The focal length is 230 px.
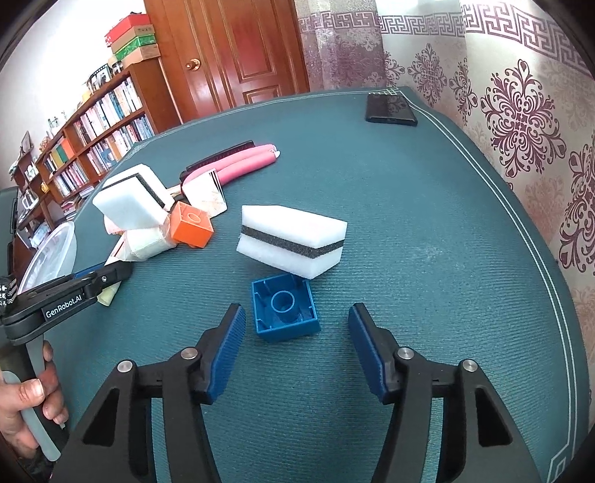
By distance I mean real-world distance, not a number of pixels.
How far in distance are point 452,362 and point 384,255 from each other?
3.28 inches

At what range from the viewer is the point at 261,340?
12.5 cm

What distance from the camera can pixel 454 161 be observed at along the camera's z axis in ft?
0.680

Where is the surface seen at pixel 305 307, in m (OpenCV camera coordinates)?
(0.005, 0.037, 0.126)

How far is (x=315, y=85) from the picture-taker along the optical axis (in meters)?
0.520

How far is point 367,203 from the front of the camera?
0.598 feet

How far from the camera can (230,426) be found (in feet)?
0.302

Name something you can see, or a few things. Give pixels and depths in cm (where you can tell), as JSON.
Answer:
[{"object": "upside-down blue brick", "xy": [285, 310]}, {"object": "orange brick", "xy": [191, 223], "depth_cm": 16.4}, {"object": "white sponge", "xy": [291, 240], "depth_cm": 11.4}, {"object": "phone", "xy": [391, 109], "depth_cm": 30.7}]

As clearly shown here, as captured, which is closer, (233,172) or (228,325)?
(228,325)

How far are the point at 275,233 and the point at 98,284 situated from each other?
0.517 ft

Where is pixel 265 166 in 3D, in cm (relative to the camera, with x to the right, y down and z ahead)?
(-3.6, -8.5, 25.1)

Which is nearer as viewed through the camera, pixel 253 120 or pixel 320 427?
pixel 320 427

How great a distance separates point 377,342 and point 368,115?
0.320m

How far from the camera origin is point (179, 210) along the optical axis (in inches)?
6.64

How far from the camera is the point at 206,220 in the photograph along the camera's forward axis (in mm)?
183

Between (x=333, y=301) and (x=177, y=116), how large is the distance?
140.1cm

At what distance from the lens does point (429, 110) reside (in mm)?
312
